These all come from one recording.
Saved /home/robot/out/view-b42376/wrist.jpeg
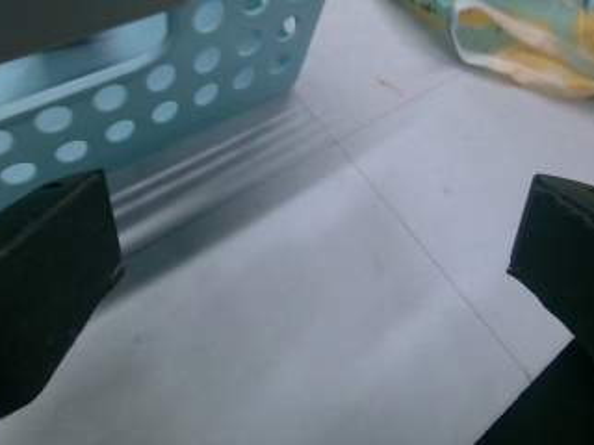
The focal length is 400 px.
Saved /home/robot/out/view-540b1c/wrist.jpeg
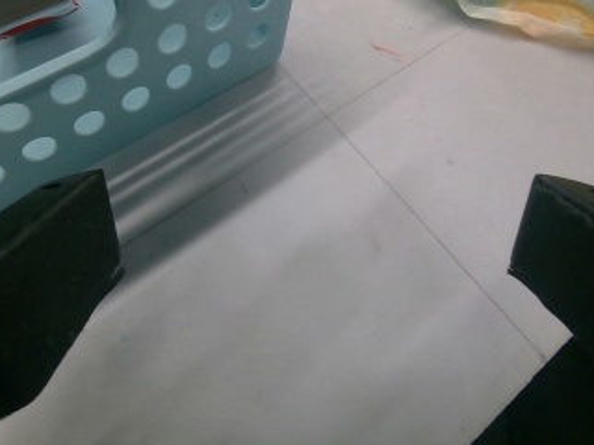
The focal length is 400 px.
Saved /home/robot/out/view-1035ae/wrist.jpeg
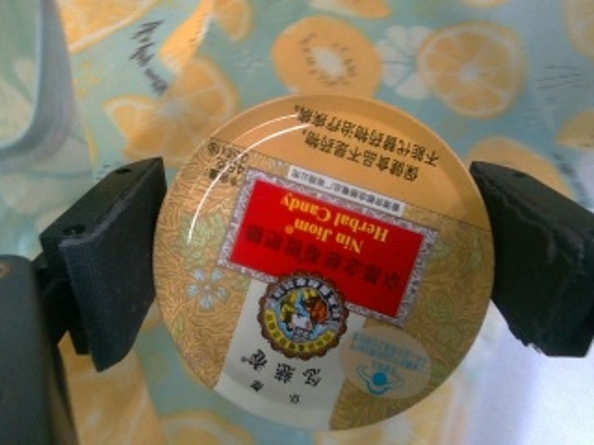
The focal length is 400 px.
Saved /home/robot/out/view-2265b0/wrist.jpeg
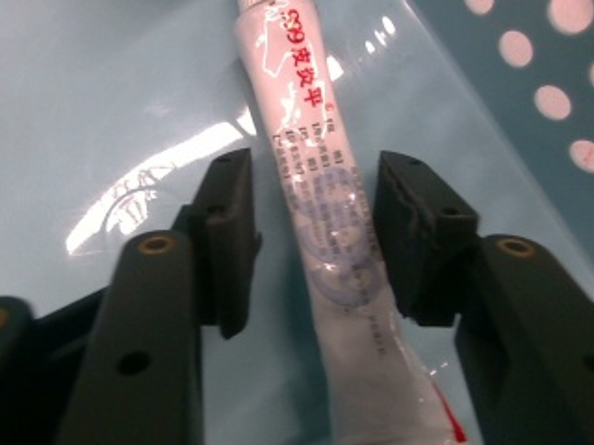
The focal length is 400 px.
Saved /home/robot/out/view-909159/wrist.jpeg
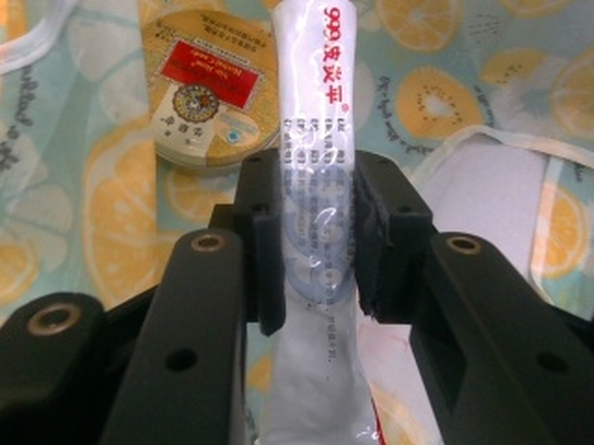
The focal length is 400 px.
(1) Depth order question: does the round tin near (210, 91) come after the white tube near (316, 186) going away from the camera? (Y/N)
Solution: Y
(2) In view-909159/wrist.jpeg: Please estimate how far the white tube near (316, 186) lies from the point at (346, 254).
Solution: It comes to 17 millimeters.
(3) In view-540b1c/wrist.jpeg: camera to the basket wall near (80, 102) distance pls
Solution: The basket wall near (80, 102) sits about 102 millimeters away.
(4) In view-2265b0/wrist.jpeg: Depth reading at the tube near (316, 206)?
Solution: I'd estimate 89 millimeters.
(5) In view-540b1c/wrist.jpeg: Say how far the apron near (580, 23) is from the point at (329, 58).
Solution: Somewhere around 111 millimeters.
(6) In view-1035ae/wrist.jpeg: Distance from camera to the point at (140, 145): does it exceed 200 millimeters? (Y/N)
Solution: N
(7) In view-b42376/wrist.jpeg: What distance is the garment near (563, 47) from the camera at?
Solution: Depth: 198 millimeters.
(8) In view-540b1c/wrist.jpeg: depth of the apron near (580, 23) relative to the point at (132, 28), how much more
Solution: 79 millimeters.
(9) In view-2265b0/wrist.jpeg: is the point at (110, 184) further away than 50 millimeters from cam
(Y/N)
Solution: Y
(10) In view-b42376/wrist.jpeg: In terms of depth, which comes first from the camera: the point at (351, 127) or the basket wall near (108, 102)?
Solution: The basket wall near (108, 102) sits closer.
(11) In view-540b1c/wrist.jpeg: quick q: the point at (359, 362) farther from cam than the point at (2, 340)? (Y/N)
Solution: Y
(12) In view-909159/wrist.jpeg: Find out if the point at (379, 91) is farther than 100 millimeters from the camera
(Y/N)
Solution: Y
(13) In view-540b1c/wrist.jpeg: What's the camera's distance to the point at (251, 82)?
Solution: Maybe 148 millimeters.
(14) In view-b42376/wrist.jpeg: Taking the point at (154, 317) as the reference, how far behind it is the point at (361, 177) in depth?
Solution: Depth difference is 35 millimeters.
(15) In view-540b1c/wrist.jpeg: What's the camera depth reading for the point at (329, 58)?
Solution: About 157 millimeters.
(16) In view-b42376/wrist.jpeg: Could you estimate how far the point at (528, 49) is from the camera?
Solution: Estimated at 196 millimeters.
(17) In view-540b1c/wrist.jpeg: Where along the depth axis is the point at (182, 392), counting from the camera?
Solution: Maybe 108 millimeters.
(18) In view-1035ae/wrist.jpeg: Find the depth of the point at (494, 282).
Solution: Looks like 81 millimeters.
